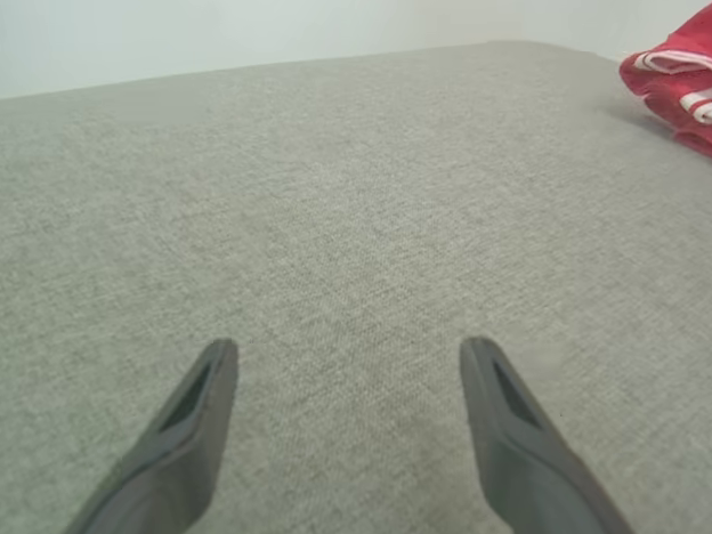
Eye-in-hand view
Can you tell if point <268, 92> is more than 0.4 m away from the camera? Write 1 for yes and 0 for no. 0
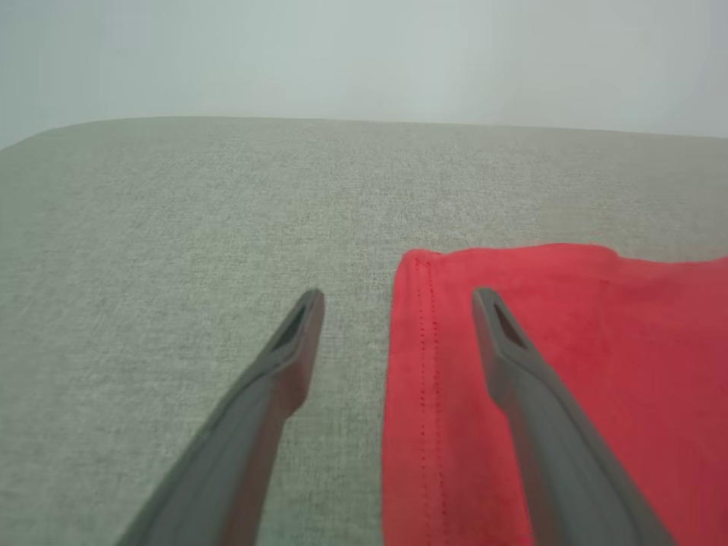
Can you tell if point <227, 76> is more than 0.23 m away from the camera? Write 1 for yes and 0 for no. 1
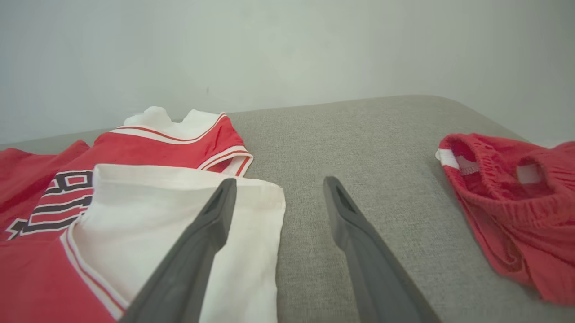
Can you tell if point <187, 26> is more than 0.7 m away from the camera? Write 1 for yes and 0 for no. 0
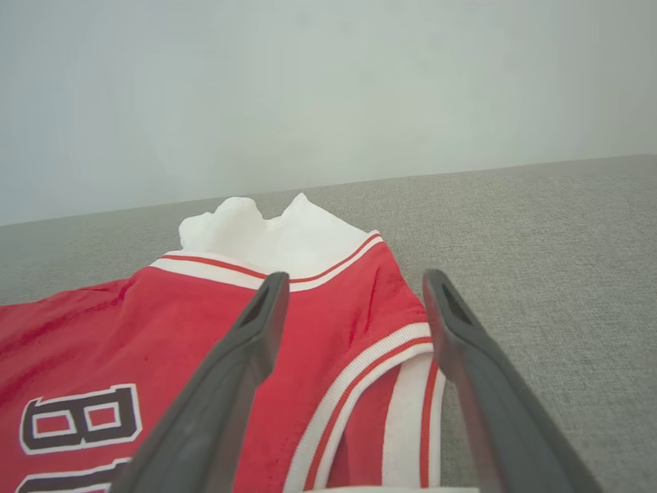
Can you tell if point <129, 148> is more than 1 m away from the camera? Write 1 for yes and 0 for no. 0
